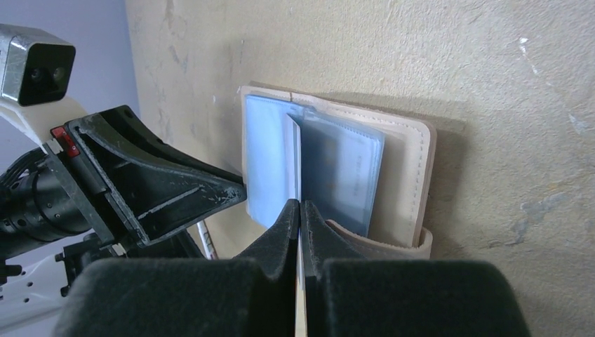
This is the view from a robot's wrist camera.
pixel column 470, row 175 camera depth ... 107mm
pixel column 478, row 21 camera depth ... 96mm
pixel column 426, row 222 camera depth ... 125mm
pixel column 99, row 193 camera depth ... 213mm
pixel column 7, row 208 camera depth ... 215mm
